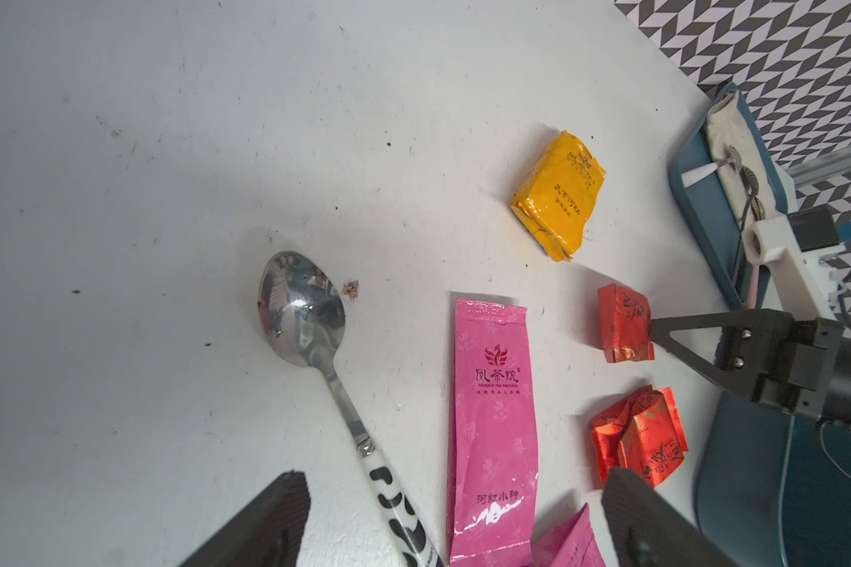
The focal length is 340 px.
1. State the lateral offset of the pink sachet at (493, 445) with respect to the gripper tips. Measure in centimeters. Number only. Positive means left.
-4.3
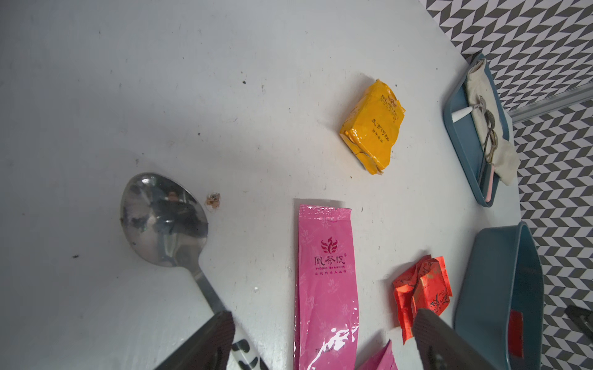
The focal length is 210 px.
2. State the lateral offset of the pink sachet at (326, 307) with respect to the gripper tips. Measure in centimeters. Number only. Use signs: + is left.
-1.9
